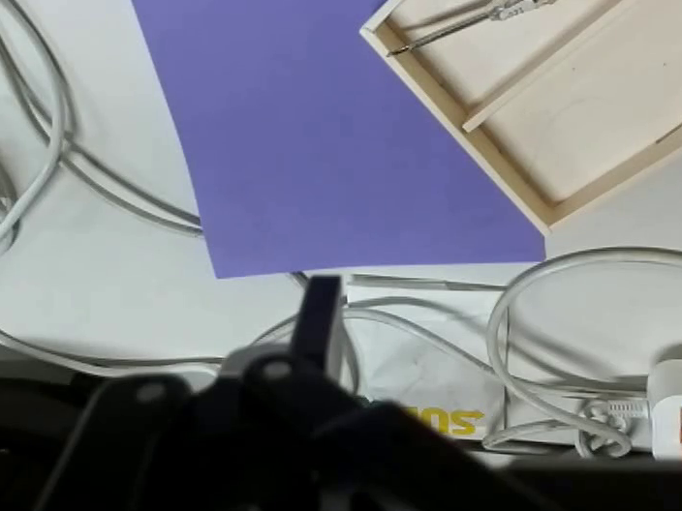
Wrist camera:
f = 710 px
> How far is it from the screwdriver seen at (508,8) over to the spot at pixel (529,218)? Measure in cm. Leave out the unit.
15.1
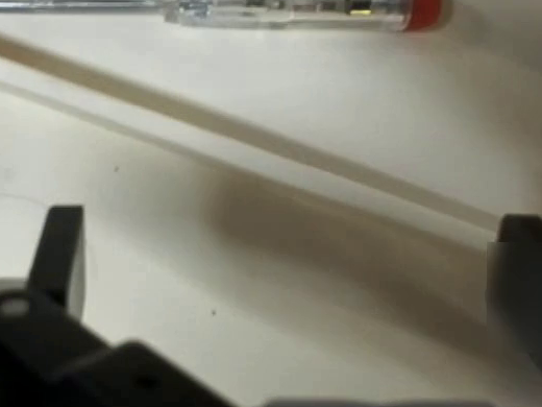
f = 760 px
> How far is it from the screwdriver seen at (292,2) over to the spot at pixel (147,174)? Measure in cm. Leave out the unit.
6.4
